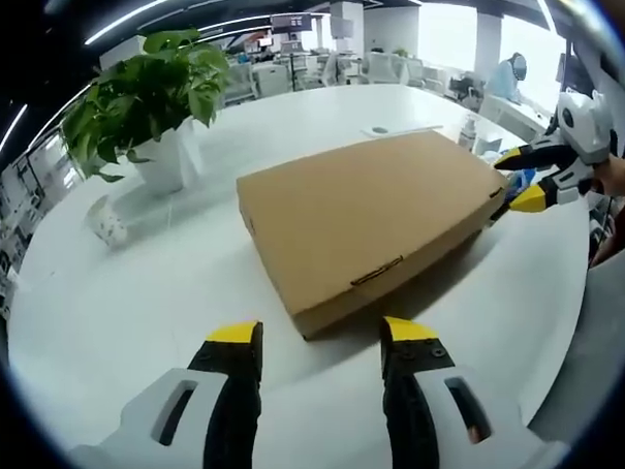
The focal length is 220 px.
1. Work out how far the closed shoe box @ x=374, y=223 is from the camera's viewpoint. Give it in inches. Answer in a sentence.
That's 6.2 inches.
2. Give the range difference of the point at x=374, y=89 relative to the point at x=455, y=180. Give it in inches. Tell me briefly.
26.0 inches.
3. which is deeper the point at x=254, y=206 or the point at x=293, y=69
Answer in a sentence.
The point at x=293, y=69 is more distant.
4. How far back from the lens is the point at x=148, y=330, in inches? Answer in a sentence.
The camera is 7.6 inches from the point at x=148, y=330.
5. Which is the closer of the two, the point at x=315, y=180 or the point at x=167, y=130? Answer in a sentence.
It's the point at x=315, y=180.
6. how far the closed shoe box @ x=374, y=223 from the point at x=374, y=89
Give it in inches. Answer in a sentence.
It's about 39.5 inches.
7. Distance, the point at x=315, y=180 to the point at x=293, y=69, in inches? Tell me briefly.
About 138.2 inches, straight-line.
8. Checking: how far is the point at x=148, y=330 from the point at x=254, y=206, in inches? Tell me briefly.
Around 8.2 inches.
